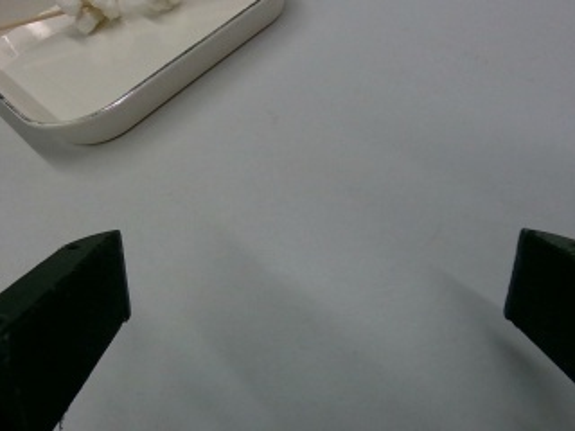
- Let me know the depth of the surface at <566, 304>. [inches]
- Maybe 2.9 in.
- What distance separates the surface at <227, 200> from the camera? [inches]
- About 5.5 in from the camera.
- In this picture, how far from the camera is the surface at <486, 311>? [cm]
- It's roughly 10.7 cm from the lens.
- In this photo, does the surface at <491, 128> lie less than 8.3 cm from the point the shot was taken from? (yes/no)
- No
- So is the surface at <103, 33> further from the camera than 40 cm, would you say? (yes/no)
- No
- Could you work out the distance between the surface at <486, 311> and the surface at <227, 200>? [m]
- It comes to 0.088 m.
